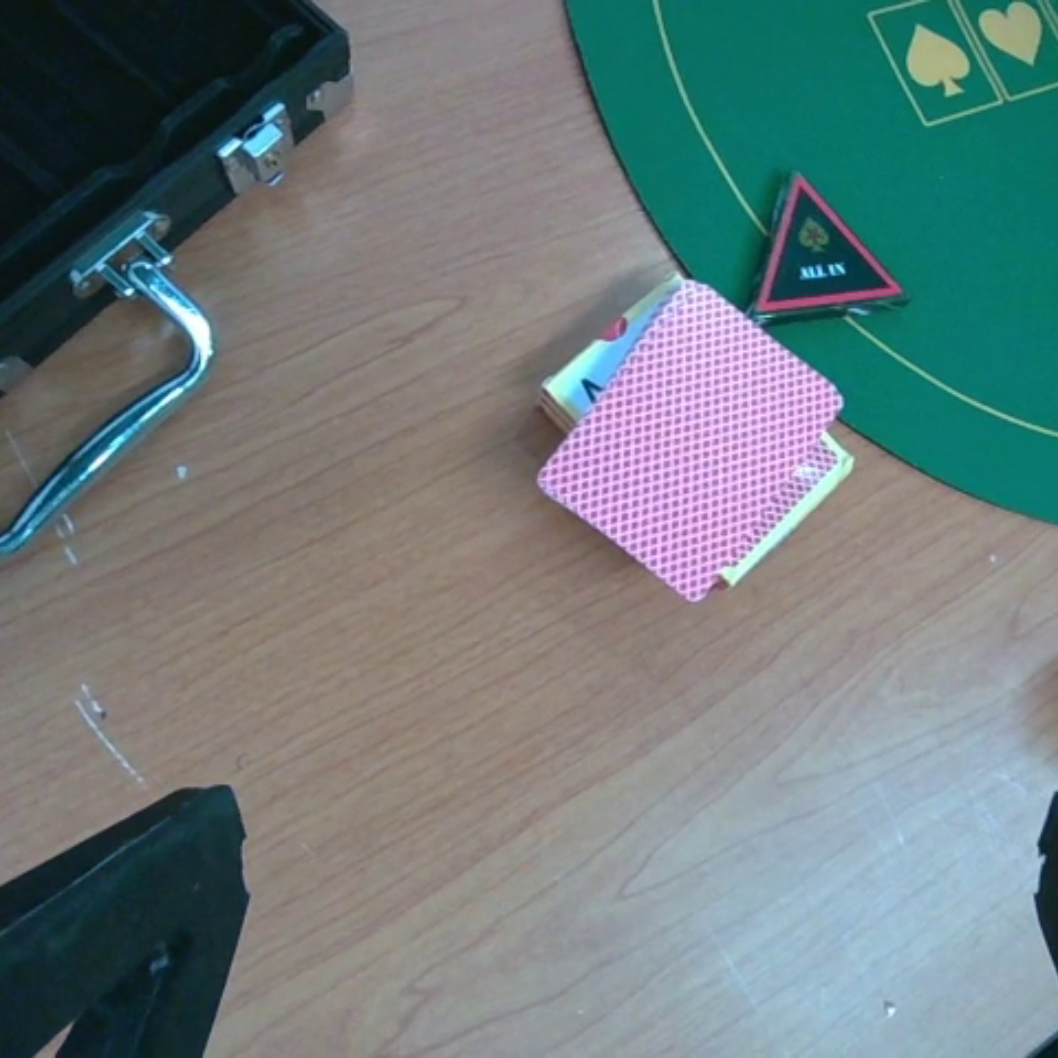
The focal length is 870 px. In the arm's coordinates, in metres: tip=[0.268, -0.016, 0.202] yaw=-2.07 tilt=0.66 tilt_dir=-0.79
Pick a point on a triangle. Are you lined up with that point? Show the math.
Triangle: at (823, 274)
Spot straight below the gripper: (512, 752)
Offset right in the picture ≈ 0.109 m
Offset up in the picture ≈ 0.171 m
Picture right, in the arm's axes = (cos(yaw), sin(yaw)) = (cos(-2.07), sin(-2.07)) = (-0.479, -0.878)
Picture up, in the arm's axes = (-sin(yaw), cos(yaw)) = (0.878, -0.479)
Move = offset right * picture right + offset up * picture up = 0.109 * (-0.479, -0.878) + 0.171 * (0.878, -0.479) = (0.098, -0.178) m
New position = tip + move = (0.268, -0.016) + (0.098, -0.178) = (0.366, -0.194) m
Length of the move = sqrt(0.098^2 + (-0.178)^2) = 0.203 m
Lined up (within 0.02 m)? 0.203 >= 0.02, so no
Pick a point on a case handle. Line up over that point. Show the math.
Case handle: at (142, 276)
Spot straight below the gripper: (512, 752)
Offset right in the picture ≈ -0.116 m
Offset up in the picture ≈ 0.140 m
Picture right, in the arm's axes = (cos(yaw), sin(yaw)) = (cos(-2.07), sin(-2.07)) = (-0.479, -0.878)
Picture up, in the arm's axes = (-sin(yaw), cos(yaw)) = (0.878, -0.479)
Move = offset right * picture right + offset up * picture up = -0.116 * (-0.479, -0.878) + 0.140 * (0.878, -0.479) = (0.178, 0.035) m
New position = tip + move = (0.268, -0.016) + (0.178, 0.035) = (0.446, 0.019) m
Length of the move = sqrt(0.178^2 + 0.035^2) = 0.181 m
Already lined up (within 0.02 m)? 0.181 >= 0.02, so no
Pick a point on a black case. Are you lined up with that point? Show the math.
Black case: at (93, 115)
Spot straight below the gripper: (512, 752)
Offset right in the picture ≈ -0.138 m
Offset up in the picture ≈ 0.196 m
Picture right, in the arm's axes = (cos(yaw), sin(yaw)) = (cos(-2.07), sin(-2.07)) = (-0.479, -0.878)
Picture up, in the arm's axes = (-sin(yaw), cos(yaw)) = (0.878, -0.479)
Move = offset right * picture right + offset up * picture up = -0.138 * (-0.479, -0.878) + 0.196 * (0.878, -0.479) = (0.238, 0.027) m
New position = tip + move = (0.268, -0.016) + (0.238, 0.027) = (0.506, 0.011) m
Length of the move = sqrt(0.238^2 + 0.027^2) = 0.240 m
Lined up (within 0.02 m)? 0.240 >= 0.02, so no
